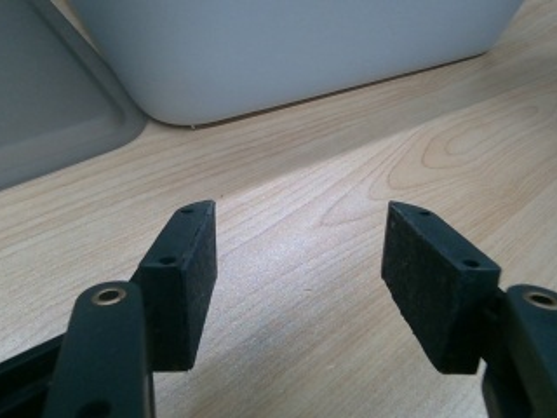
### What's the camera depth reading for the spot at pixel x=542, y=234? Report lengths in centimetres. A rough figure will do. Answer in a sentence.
The spot at pixel x=542, y=234 lies at roughly 18 centimeters from the camera.

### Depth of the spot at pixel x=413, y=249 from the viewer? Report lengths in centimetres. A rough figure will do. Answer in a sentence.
The camera depth at the spot at pixel x=413, y=249 is 9 centimeters.

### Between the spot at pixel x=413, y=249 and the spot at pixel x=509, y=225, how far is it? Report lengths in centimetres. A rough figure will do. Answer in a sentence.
Measured in 3D, the distance from the spot at pixel x=509, y=225 to the spot at pixel x=413, y=249 is 12 centimeters.

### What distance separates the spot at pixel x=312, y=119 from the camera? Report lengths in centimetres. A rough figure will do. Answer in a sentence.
Measured from the camera, the spot at pixel x=312, y=119 is 21 centimeters away.

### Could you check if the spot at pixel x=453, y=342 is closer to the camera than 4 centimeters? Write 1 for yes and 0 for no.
0

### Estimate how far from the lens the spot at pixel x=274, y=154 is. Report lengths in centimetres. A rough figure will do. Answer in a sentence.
The spot at pixel x=274, y=154 is at a depth of 19 centimeters.

